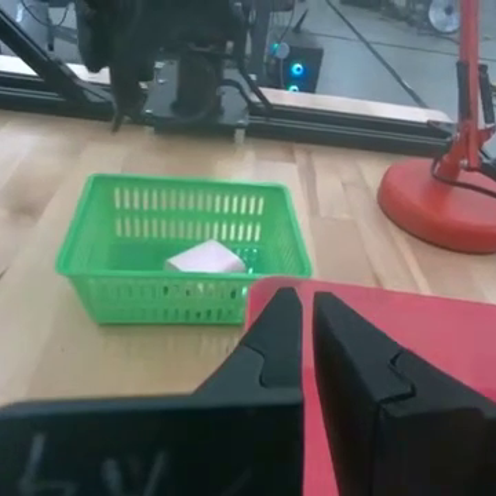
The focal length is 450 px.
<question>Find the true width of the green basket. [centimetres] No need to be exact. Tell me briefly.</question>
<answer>The physical width of the green basket comes out to 15 cm.</answer>
